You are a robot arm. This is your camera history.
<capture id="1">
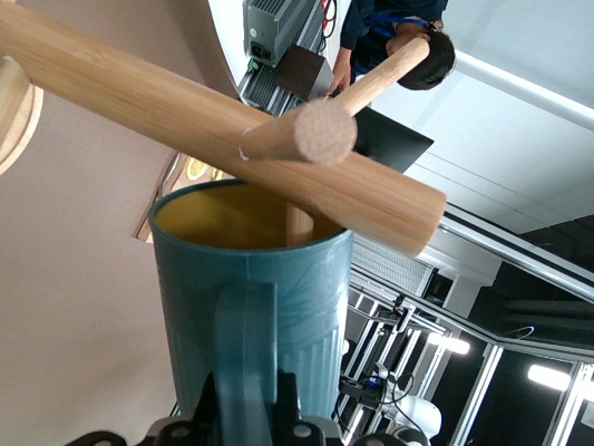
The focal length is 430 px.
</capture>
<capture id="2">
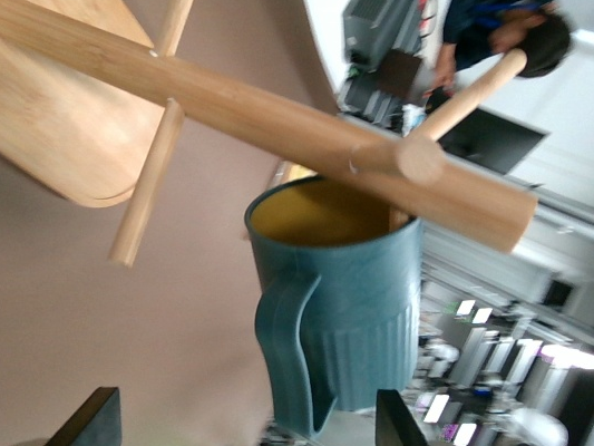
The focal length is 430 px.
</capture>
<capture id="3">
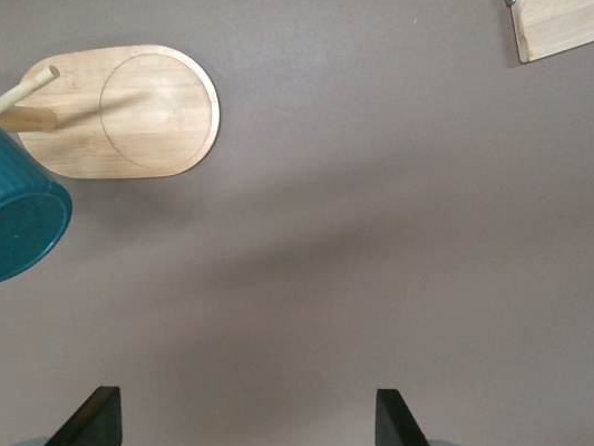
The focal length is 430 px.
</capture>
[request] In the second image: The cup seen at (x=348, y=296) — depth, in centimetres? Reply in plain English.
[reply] Depth: 17.8 cm.
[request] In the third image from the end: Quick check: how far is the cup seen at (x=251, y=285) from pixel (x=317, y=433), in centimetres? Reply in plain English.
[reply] Roughly 4.4 cm.
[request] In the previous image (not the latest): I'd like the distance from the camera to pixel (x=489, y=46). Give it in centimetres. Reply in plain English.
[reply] Somewhere near 164.2 cm.
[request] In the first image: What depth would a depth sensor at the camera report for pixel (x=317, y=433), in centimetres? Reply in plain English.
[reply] About 11.6 cm from the camera.
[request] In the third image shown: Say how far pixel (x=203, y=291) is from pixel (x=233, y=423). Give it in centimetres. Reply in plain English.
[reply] roughly 18.8 cm
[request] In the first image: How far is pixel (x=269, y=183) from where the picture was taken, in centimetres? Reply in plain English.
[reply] 14.6 cm.
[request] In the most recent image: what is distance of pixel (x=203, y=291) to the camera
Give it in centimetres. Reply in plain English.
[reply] About 51.3 cm from the camera.
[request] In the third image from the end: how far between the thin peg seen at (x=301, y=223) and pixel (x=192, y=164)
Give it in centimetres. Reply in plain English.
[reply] Just about 57.0 cm.
